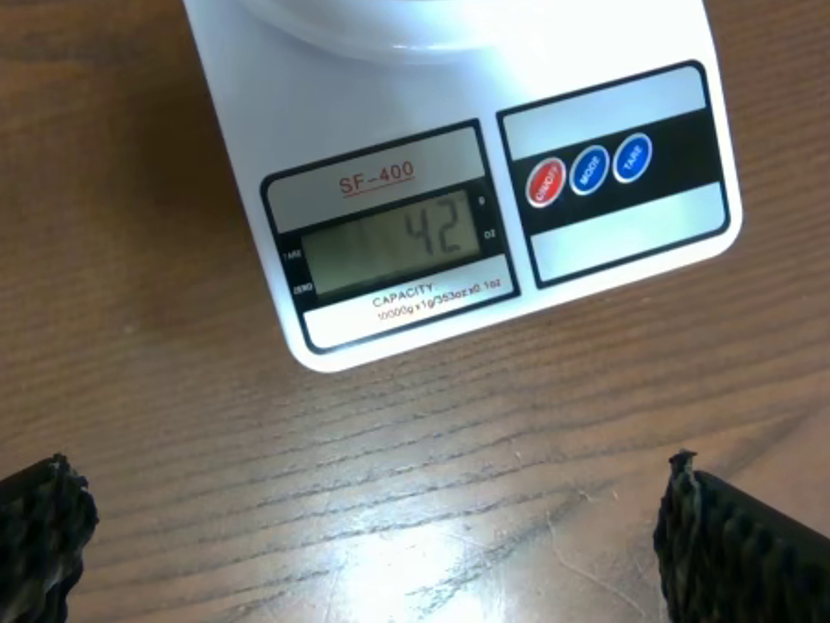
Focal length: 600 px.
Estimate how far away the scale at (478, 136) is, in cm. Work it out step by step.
Real size ≈ 14.8 cm
Edge pixels: (236, 173), (715, 53)
Apparent size = √((715 − 236)² + (173 − 53)²) = 494 px
Depth = focal length × real size / apparent size = 600 × 14.8 / 494 = 18.0 cm
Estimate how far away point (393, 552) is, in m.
0.20
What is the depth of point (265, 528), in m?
0.19
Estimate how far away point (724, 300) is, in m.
0.20
